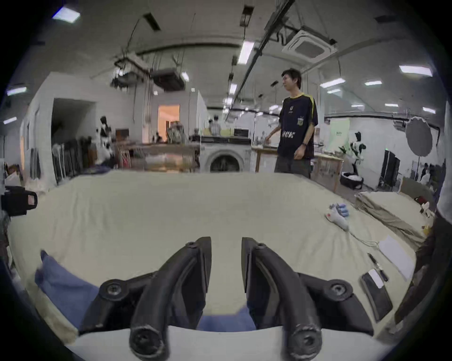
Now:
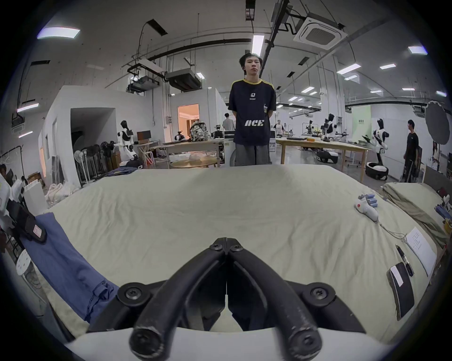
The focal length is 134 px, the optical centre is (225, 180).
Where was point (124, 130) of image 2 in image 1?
[103, 127]
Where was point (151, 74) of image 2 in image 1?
[137, 70]
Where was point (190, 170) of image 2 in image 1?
[167, 173]
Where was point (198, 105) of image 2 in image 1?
[179, 106]
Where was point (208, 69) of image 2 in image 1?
[194, 70]
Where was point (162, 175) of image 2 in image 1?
[137, 177]
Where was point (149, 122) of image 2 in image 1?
[129, 120]
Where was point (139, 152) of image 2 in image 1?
[116, 150]
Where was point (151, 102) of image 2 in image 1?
[133, 99]
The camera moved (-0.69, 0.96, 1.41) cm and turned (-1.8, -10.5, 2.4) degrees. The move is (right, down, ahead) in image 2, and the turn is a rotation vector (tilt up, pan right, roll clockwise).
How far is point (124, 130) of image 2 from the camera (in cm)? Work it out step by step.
In image 1: (103, 127)
Lens distortion: too large to triangulate
Estimated depth ≈ 290.2 cm
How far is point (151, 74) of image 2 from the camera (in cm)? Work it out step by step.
In image 1: (137, 70)
Lens distortion: too large to triangulate
Estimated depth ≈ 405.5 cm
